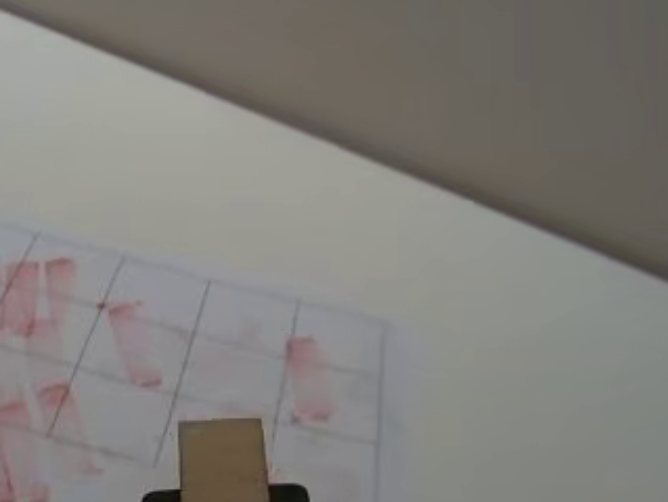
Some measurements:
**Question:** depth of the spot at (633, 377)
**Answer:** around 35.4 centimeters

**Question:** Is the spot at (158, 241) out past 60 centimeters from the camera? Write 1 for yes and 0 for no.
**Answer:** 0

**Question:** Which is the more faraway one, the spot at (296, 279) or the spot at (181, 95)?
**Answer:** the spot at (181, 95)

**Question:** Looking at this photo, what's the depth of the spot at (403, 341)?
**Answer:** around 33.9 centimeters

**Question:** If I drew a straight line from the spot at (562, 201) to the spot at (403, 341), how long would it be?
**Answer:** around 12.4 centimeters

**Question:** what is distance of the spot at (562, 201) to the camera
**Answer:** around 41.3 centimeters

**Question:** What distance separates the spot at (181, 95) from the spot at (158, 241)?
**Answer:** around 10.2 centimeters

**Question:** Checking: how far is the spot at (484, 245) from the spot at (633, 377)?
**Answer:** around 8.4 centimeters

